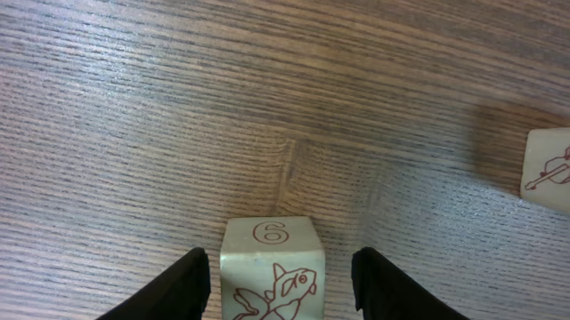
### Please tell me the depth of point <83, 269> as seen from the camera. (Unit: cm) Format: JSON
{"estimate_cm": 11.0}

### Tell me how far into the scene point <397, 204> sits, measured from the camera. (Unit: cm) Format: JSON
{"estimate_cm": 11.7}

### Determine whether point <155, 108> is located at a distance greater than 15 centimeters from the camera. Format: JSON
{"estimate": false}

### Range to point <146, 276>, in cm? Format: JSON
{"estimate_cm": 11.3}

### Give me the depth of point <183, 43>. (Unit: cm) Format: JSON
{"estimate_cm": 10.0}

### Find the distance between point <77, 120> and the camera. (Unit: cm) Format: JSON
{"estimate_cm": 10.1}

### Distance of point <155, 108> relative to point <77, 120>, in cm? Format: JSON
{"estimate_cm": 2.8}

